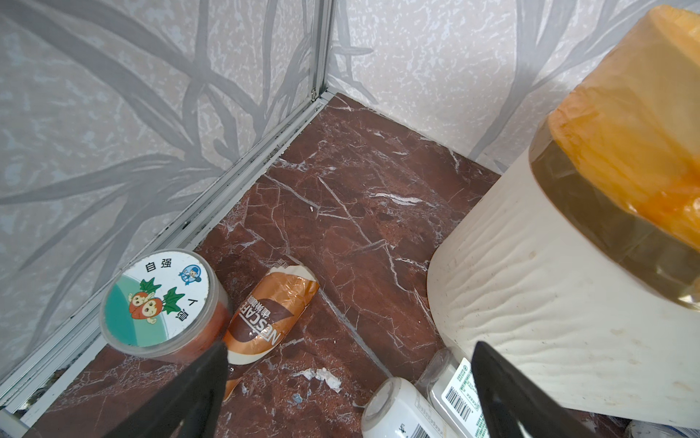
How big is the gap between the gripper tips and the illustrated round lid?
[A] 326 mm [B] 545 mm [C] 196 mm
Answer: [C]
